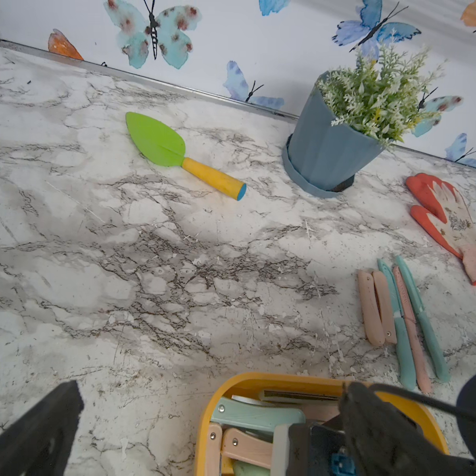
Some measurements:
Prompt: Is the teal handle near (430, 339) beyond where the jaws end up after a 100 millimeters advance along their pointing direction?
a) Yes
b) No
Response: a)

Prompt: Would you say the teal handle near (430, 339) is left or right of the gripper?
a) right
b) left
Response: a)

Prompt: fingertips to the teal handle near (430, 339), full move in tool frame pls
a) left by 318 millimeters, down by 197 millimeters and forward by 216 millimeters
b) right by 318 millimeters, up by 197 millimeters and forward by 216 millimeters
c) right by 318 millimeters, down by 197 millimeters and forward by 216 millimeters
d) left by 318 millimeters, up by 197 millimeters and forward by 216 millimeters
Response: c)

